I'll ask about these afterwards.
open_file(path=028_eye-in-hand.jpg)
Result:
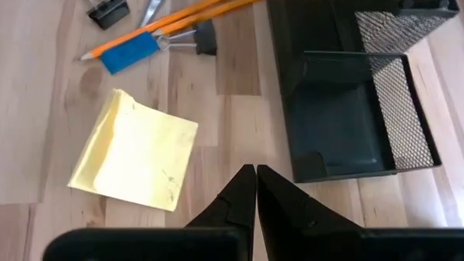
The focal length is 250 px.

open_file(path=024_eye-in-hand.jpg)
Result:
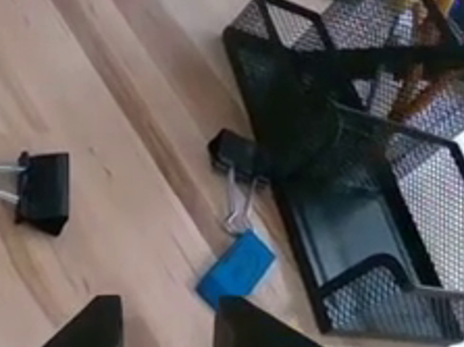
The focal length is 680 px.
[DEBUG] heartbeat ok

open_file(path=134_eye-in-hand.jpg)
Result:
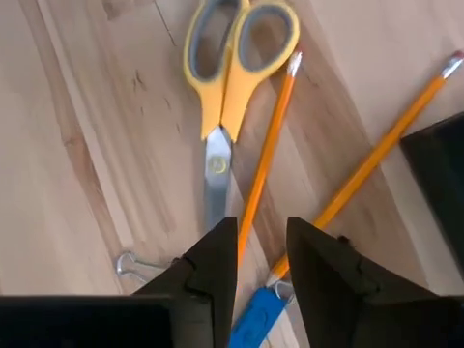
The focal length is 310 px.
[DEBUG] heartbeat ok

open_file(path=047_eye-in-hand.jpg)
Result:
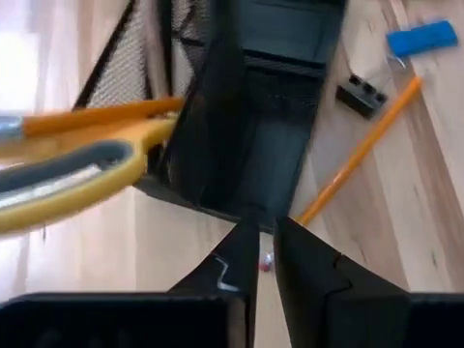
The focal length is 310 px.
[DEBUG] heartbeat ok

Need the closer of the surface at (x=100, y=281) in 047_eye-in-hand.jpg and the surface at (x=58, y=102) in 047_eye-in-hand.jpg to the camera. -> the surface at (x=100, y=281) in 047_eye-in-hand.jpg
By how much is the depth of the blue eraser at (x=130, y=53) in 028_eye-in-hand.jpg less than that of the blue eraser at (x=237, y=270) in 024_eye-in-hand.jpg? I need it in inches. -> 3.1 inches
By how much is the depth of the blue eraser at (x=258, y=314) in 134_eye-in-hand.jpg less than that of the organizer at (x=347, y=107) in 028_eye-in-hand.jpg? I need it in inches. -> 2.6 inches
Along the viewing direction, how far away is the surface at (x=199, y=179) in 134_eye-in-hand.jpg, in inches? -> 8.0 inches
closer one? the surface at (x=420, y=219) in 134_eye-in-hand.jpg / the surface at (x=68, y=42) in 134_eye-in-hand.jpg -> the surface at (x=420, y=219) in 134_eye-in-hand.jpg
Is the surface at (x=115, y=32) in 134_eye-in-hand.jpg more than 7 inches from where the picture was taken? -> yes
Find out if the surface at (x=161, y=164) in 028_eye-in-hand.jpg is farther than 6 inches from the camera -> yes
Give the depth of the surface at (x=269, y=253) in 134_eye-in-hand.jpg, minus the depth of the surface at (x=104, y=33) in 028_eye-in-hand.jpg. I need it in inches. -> -1.7 inches
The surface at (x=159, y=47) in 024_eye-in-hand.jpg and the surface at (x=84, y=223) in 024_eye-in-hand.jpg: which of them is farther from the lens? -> the surface at (x=159, y=47) in 024_eye-in-hand.jpg
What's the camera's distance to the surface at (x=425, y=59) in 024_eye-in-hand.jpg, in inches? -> 15.2 inches
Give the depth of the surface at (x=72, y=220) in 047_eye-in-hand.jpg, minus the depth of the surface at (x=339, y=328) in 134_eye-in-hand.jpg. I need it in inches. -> 7.2 inches
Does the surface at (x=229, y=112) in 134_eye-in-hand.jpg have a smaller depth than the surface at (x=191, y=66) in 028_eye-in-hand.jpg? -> yes
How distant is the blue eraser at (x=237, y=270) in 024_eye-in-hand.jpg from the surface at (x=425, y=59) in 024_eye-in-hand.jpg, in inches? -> 6.5 inches
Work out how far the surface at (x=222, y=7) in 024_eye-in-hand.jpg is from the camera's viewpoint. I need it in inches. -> 17.9 inches
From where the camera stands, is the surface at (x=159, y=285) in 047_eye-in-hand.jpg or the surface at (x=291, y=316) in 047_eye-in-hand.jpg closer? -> the surface at (x=291, y=316) in 047_eye-in-hand.jpg
